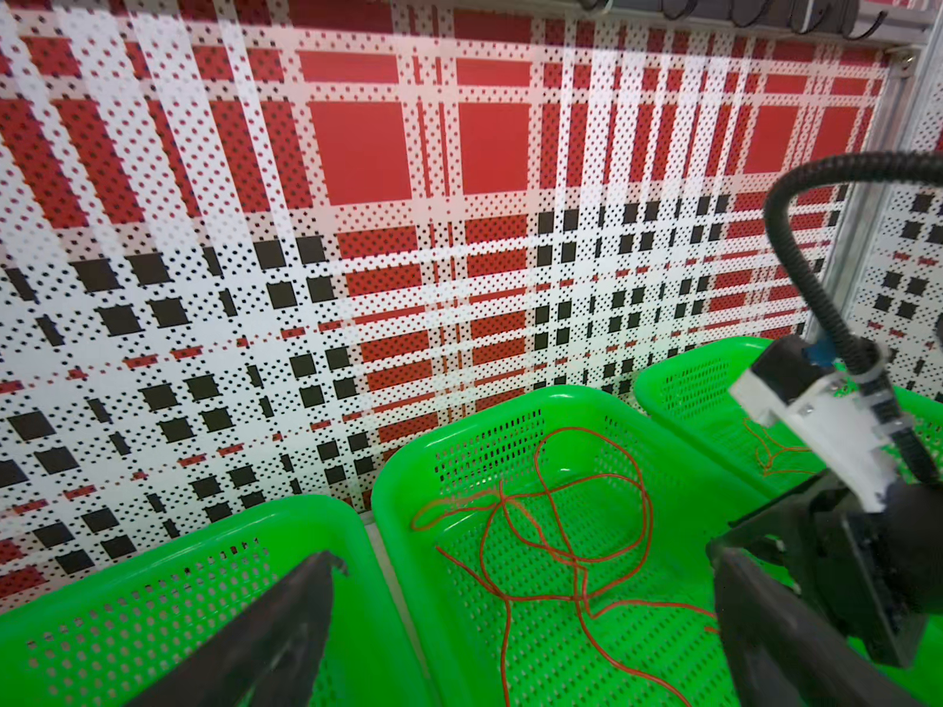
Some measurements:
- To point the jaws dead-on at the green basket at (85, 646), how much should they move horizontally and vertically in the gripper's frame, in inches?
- 11.6in to the left and 7.9in down.
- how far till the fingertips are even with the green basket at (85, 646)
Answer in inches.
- Around 3.9in.
